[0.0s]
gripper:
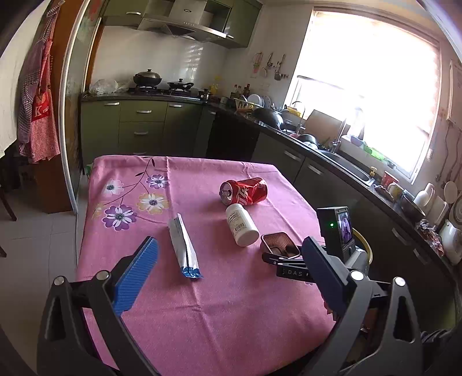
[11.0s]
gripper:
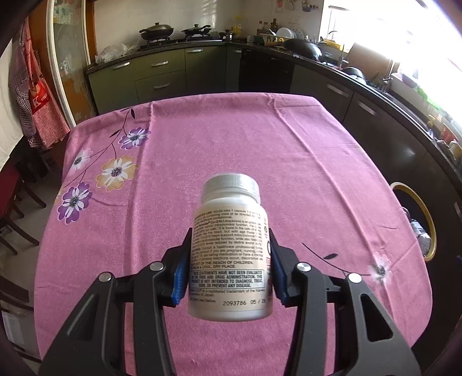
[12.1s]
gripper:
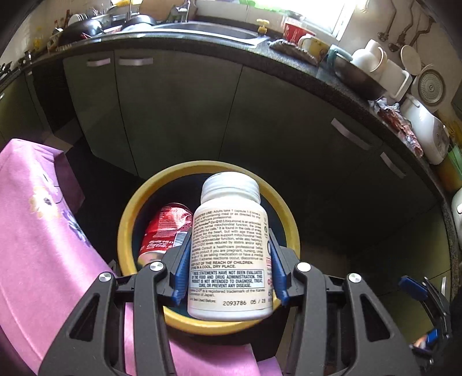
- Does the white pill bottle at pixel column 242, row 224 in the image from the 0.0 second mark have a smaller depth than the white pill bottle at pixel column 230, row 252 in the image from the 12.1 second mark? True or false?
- false
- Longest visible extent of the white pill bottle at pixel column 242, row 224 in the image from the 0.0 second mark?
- 0.086 m
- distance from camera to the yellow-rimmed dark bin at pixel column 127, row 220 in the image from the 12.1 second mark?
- 0.182 m
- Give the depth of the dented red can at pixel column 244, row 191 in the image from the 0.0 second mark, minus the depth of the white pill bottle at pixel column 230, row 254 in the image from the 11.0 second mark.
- 0.318 m
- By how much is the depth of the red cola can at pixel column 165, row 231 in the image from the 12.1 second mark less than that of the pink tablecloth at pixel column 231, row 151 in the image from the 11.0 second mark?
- 0.057 m
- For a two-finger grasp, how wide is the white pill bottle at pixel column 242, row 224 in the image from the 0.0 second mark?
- 0.044 m
